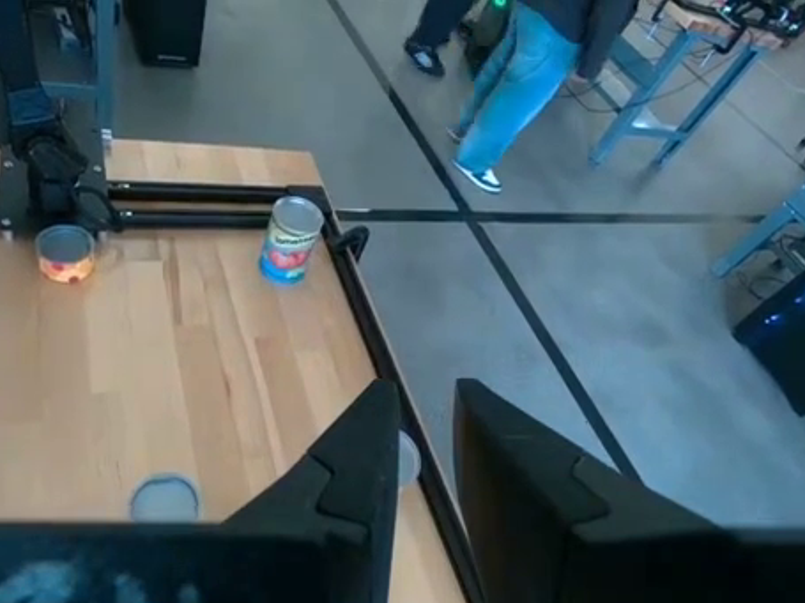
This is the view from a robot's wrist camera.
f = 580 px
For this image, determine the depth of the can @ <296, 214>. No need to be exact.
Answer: 75 cm.
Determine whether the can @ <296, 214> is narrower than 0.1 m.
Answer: Yes.
